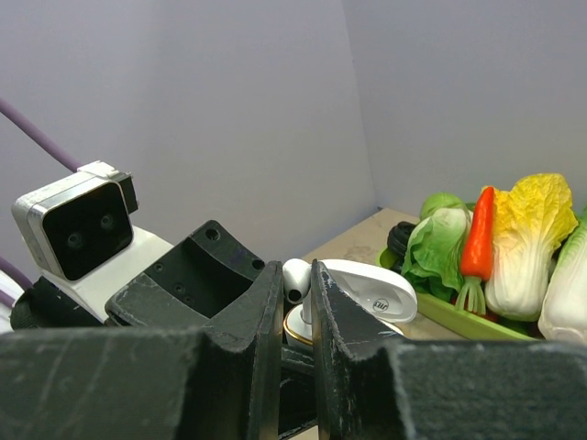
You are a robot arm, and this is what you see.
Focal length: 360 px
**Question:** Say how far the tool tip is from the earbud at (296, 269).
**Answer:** 3 millimetres

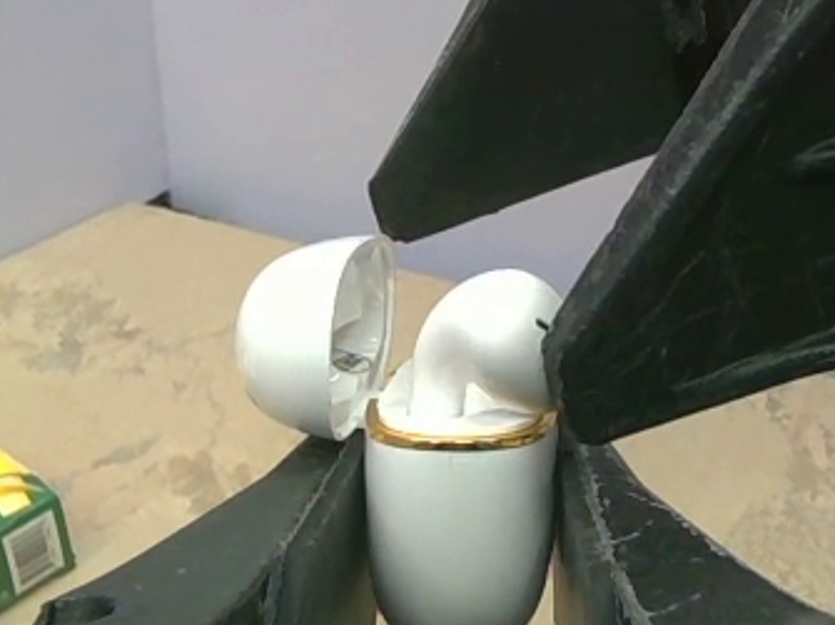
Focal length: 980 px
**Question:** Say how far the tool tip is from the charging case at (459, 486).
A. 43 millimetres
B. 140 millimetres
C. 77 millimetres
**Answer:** A

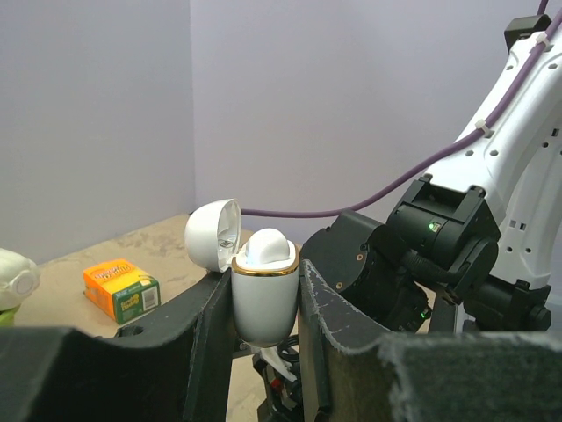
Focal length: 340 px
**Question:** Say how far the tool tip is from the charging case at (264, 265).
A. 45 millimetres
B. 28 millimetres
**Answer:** A

